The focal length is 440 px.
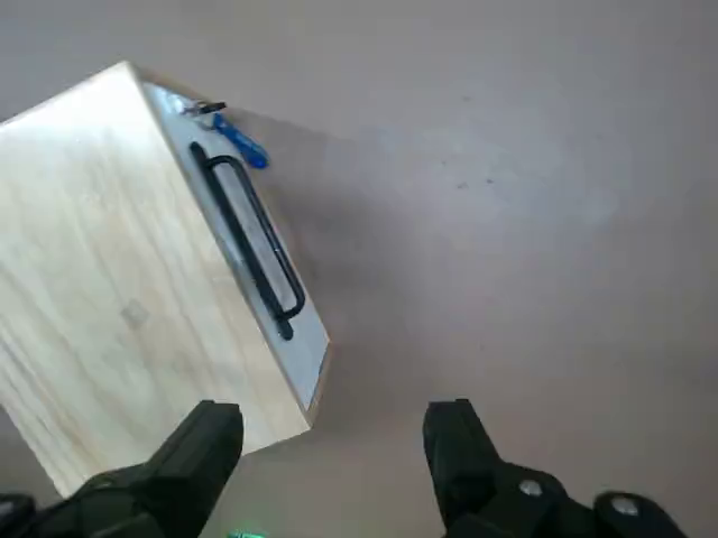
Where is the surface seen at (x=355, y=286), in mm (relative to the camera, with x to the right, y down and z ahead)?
(-10, 17, 578)

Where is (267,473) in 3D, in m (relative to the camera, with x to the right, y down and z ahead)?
(-0.142, 0.300, 0.648)

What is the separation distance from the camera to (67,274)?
0.373 meters

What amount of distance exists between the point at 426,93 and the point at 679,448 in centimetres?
60.3

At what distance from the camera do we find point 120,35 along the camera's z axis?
0.523 m

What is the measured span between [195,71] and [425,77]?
0.281 m

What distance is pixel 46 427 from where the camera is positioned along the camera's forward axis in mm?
407

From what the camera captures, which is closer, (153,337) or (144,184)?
(144,184)

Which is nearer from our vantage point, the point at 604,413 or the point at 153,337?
the point at 153,337

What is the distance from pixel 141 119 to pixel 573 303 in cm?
53.4

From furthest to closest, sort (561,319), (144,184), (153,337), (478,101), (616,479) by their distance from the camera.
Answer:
1. (616,479)
2. (561,319)
3. (478,101)
4. (153,337)
5. (144,184)

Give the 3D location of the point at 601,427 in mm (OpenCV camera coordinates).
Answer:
(338, 218, 608)

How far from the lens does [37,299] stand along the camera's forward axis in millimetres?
379

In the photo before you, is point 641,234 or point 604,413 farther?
point 604,413

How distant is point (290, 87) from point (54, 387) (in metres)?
0.408

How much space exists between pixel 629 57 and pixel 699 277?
0.291 meters

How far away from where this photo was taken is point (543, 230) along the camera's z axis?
55.2 cm

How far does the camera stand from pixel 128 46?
1.723 ft

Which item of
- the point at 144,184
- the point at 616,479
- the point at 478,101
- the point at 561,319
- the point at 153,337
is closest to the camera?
the point at 144,184

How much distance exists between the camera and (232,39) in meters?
0.519

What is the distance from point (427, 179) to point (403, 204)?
43 millimetres

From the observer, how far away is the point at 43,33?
0.527 meters

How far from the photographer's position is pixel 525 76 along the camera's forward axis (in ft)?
1.685
